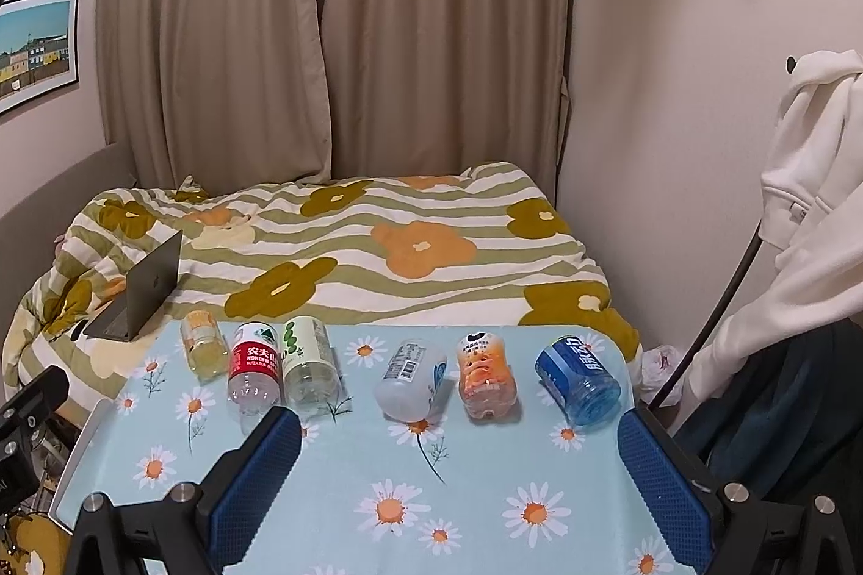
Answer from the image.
**Would a 0.1 metres slot accommodate the white bottle at column 407, row 388 widthwise? (Y/N)**
Y

**The white bottle at column 407, row 388 — real length (m)?**
approx. 0.090 metres

